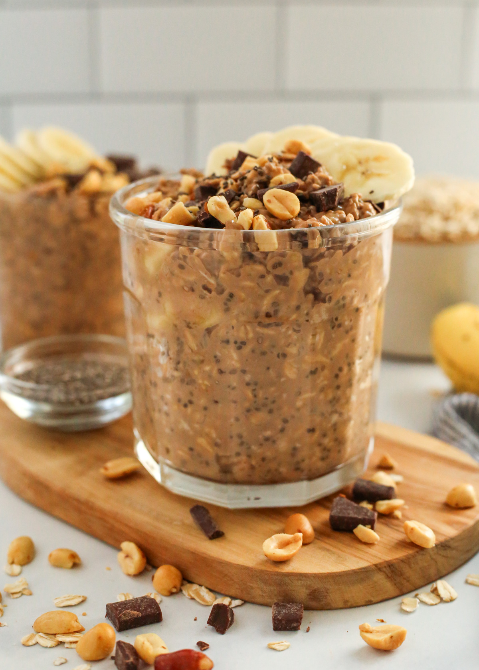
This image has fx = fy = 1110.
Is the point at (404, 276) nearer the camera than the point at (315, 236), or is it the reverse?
point at (315, 236)
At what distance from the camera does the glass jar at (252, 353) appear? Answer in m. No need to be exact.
0.32
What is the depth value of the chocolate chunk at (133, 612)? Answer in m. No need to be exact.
0.31
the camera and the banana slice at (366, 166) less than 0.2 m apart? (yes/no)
No
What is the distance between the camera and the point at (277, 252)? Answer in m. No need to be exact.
0.31
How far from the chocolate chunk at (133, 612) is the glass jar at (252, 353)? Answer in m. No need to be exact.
0.08
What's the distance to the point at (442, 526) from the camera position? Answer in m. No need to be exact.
0.34
